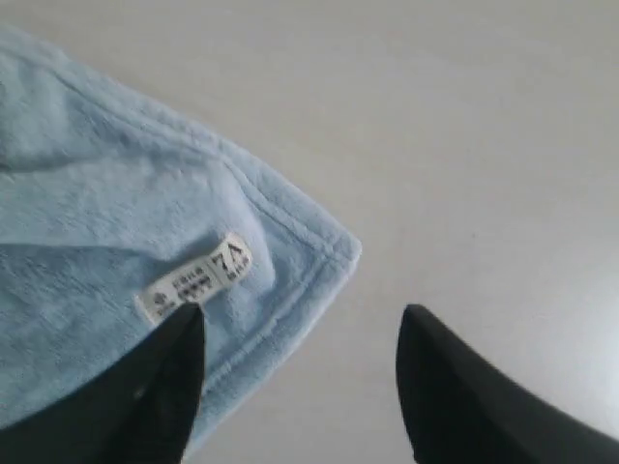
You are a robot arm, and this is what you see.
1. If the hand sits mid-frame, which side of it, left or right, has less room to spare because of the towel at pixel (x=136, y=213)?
left
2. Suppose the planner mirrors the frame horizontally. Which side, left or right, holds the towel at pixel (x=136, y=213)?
right
